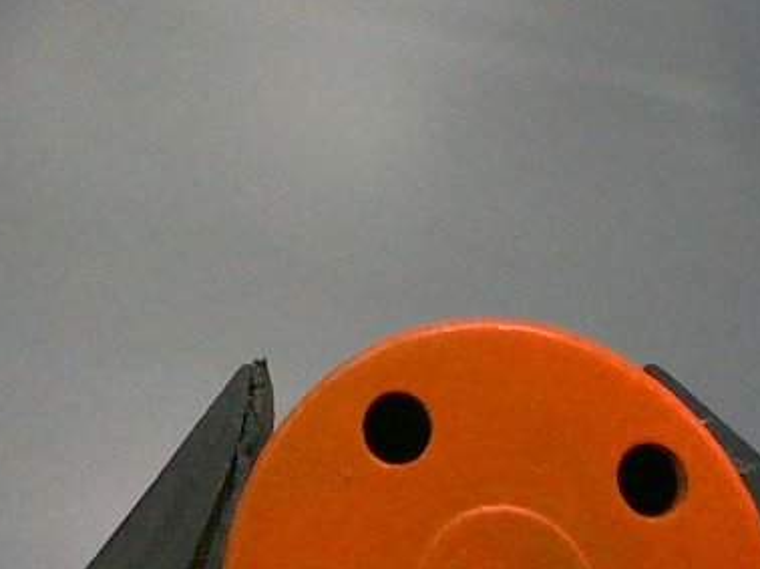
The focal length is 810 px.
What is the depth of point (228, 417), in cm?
7.7
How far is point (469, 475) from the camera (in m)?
0.066
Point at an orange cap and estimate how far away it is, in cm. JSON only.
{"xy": [489, 477], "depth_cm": 6.6}
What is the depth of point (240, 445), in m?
0.076
